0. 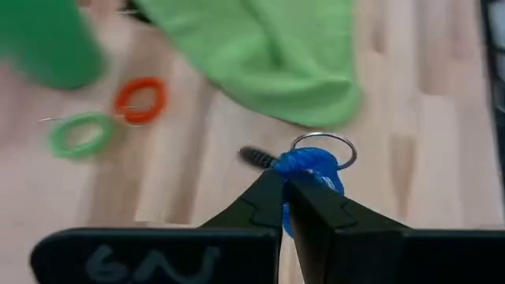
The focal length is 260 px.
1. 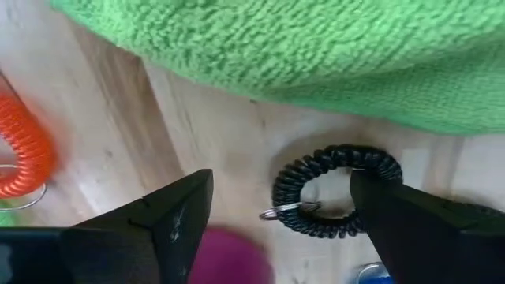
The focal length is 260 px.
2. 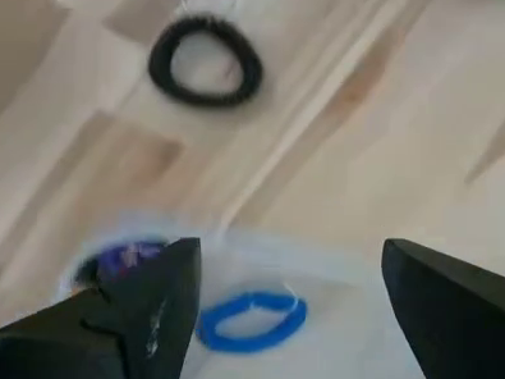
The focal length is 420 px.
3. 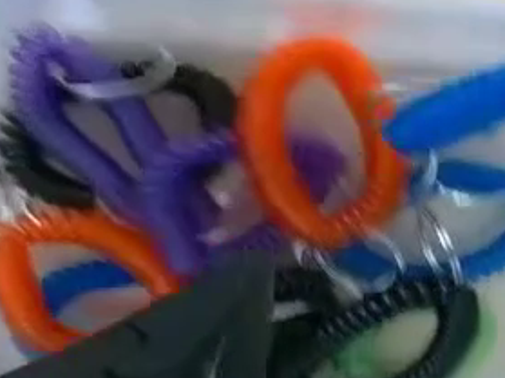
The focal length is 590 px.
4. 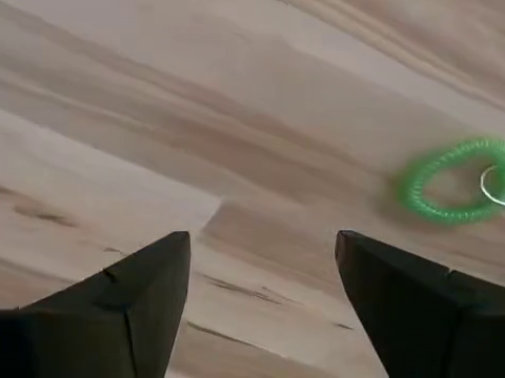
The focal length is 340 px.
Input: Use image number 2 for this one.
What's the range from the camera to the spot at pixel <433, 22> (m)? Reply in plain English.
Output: Maybe 0.291 meters.
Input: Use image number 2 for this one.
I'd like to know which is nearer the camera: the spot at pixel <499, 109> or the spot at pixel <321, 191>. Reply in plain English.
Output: The spot at pixel <321, 191> is closest.
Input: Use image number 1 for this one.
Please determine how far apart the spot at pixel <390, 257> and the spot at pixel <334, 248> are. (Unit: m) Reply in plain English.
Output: About 0.071 meters, straight-line.
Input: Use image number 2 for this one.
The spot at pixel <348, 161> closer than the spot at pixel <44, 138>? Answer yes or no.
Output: No.
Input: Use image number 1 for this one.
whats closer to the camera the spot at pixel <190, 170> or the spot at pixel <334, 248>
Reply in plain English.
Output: Pretty sure it's the spot at pixel <190, 170>.
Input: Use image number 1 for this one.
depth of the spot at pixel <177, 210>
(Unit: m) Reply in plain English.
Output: It's about 0.074 meters away.
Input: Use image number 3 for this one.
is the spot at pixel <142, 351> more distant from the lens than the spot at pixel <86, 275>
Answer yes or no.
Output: No.
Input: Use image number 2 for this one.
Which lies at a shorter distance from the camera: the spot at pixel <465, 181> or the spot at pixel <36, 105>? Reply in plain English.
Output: The spot at pixel <36, 105>, I think.
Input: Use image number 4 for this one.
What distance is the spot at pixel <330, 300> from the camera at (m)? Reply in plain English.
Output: Around 0.185 meters.
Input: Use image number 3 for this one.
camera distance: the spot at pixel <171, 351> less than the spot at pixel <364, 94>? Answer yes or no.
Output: Yes.
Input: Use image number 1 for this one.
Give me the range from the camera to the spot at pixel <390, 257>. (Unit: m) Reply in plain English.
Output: Its depth is about 0.082 meters.
